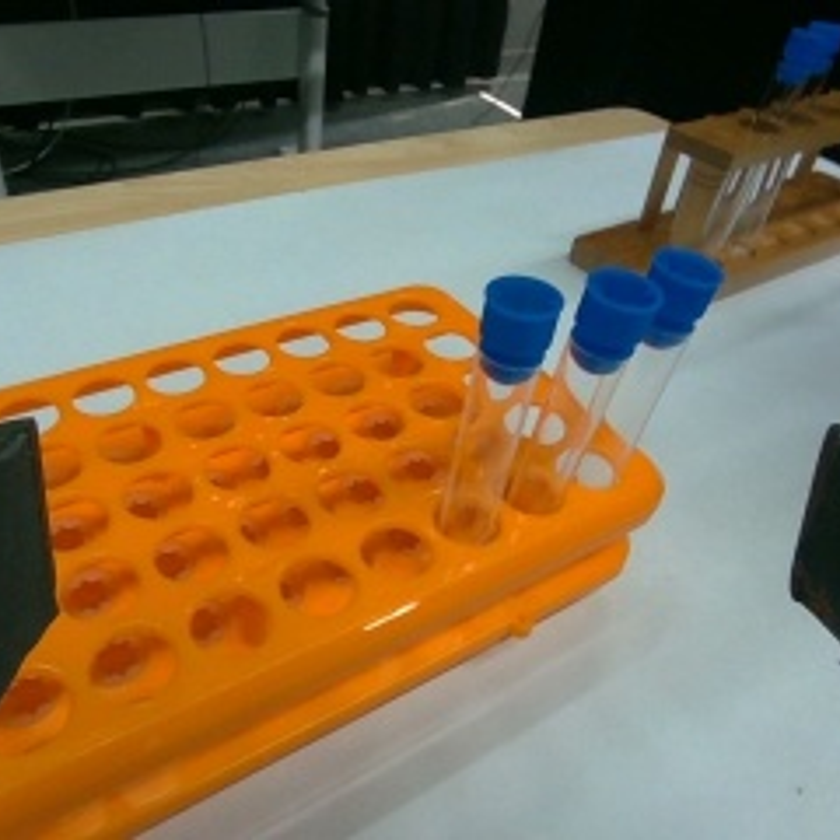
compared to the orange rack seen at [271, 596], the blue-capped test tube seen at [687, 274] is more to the right in this shot.
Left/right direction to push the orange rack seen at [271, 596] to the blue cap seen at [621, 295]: right.
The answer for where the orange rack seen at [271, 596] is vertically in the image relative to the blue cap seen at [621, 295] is down.
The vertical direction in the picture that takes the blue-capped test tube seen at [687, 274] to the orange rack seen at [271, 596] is down.
